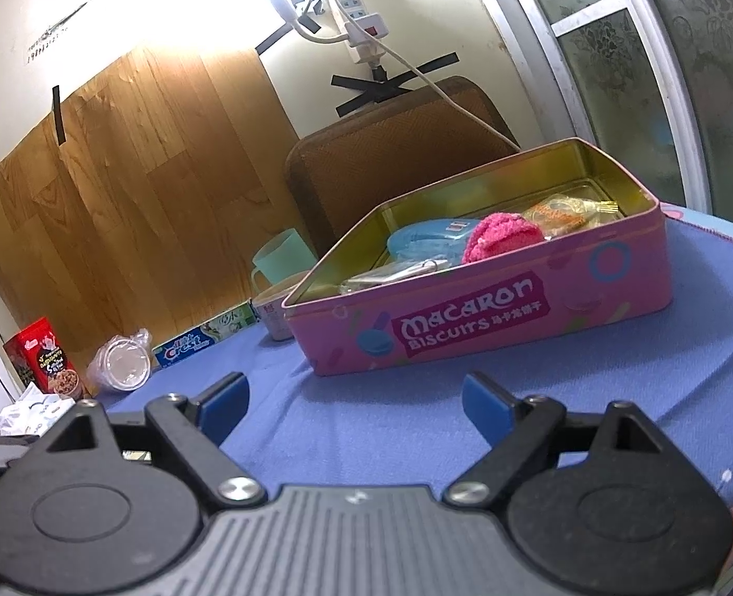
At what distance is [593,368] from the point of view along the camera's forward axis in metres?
0.198

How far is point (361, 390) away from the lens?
286 mm

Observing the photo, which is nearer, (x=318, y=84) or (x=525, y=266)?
(x=525, y=266)

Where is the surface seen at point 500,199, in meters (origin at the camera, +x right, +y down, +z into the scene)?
(0.181, -0.131, 0.494)

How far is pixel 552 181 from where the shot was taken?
0.454 meters

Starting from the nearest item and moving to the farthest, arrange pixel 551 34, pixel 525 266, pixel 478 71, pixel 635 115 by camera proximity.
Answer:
pixel 525 266
pixel 635 115
pixel 551 34
pixel 478 71

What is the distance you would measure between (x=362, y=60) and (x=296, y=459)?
0.557 metres

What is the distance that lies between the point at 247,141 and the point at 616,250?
1.824 feet

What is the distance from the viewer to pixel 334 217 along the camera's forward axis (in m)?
0.598

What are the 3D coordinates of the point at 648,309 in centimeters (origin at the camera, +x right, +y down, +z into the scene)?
(18.4, 0.9, 20.6)

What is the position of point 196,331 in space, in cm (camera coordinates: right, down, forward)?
(-27.2, 5.5, 58.4)

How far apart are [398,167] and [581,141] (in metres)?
0.283

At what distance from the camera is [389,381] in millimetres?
281

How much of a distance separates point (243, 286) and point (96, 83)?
0.483 m

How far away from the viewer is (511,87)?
1.919ft

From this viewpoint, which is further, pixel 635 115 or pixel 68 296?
pixel 68 296

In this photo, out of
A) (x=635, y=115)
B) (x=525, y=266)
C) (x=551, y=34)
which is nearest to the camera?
(x=525, y=266)

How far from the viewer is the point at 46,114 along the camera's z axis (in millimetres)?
505

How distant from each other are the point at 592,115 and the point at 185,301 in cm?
78.0

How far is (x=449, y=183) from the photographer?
0.506 m

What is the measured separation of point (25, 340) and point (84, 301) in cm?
17.4

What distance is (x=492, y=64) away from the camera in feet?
1.871

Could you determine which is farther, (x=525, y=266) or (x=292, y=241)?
(x=292, y=241)
